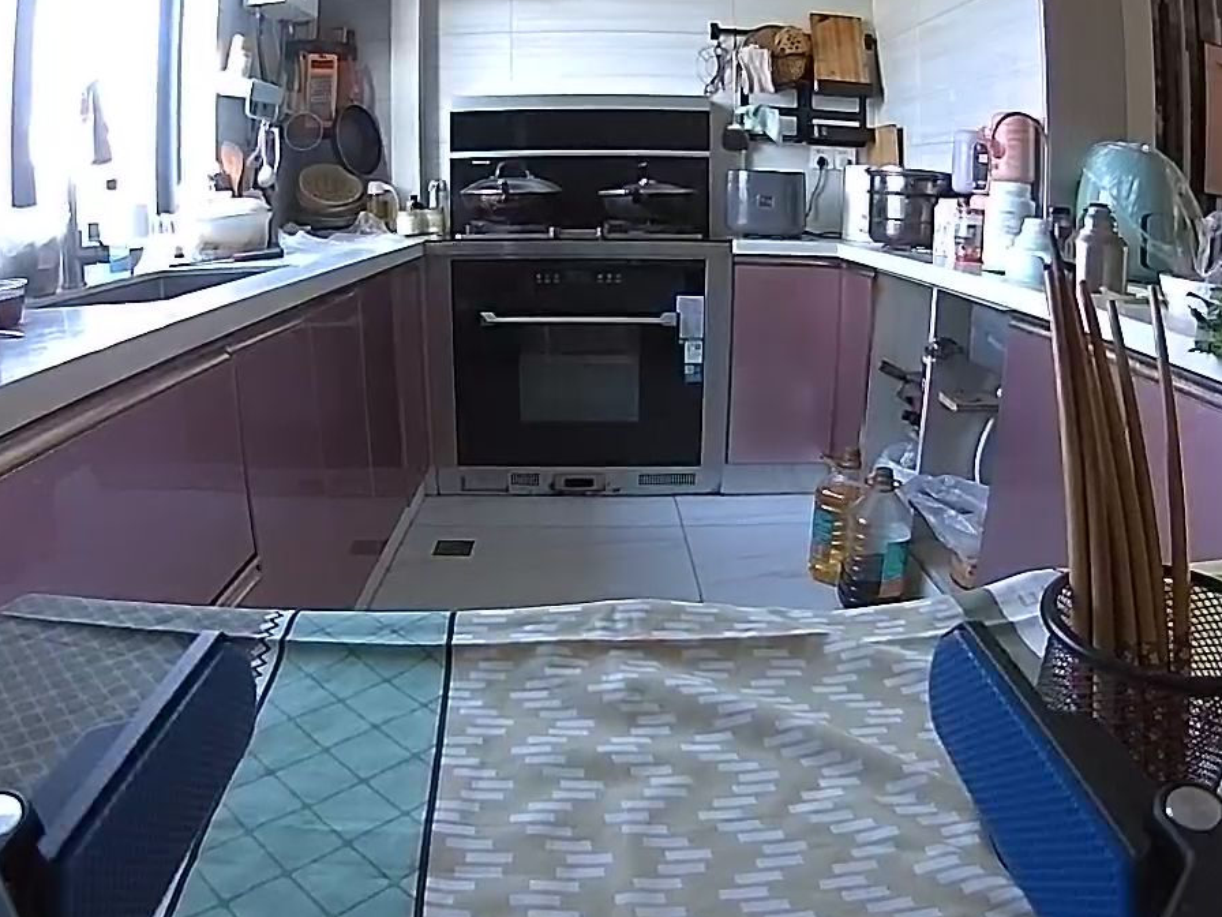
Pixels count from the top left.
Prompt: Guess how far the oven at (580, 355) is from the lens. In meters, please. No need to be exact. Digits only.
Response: 2.49

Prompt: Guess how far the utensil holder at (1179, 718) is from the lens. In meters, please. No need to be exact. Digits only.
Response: 0.19

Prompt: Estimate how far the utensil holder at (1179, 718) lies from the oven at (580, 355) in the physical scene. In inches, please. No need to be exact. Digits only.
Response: 91

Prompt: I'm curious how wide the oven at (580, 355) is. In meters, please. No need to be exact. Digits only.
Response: 0.87

